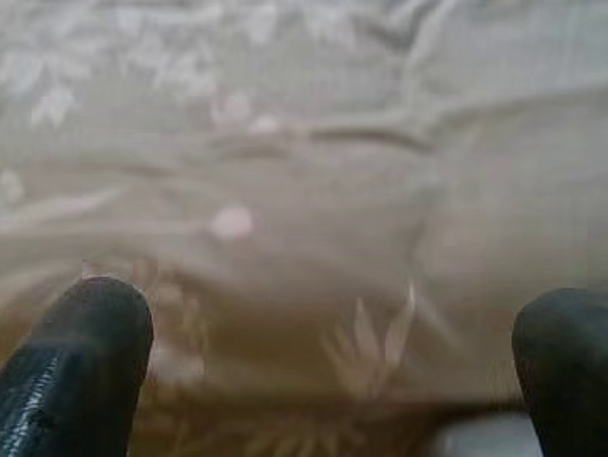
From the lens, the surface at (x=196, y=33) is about 16.0 in away.
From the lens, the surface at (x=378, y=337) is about 12.3 in away.
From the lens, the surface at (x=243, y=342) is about 12.5 in away.
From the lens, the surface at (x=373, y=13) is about 15.9 in away.
